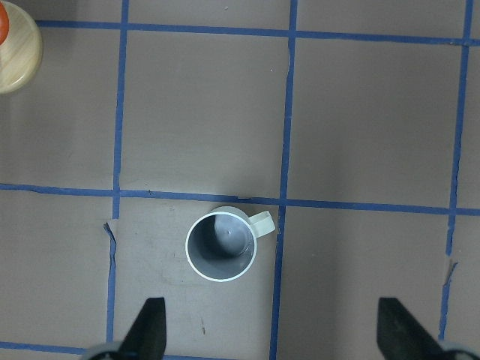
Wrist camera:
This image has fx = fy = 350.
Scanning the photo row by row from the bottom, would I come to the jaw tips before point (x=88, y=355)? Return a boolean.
false
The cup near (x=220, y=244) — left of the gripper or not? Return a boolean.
true
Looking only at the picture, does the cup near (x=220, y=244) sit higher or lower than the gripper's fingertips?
higher
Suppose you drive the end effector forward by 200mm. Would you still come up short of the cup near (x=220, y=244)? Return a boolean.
true
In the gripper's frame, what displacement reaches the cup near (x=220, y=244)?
43mm to the left, 70mm down and 337mm forward
